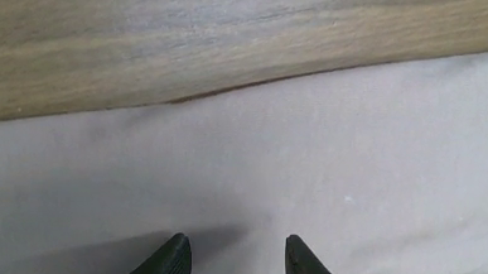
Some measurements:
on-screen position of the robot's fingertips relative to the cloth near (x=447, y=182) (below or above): below
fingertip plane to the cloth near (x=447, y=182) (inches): 1.9
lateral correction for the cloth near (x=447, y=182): right
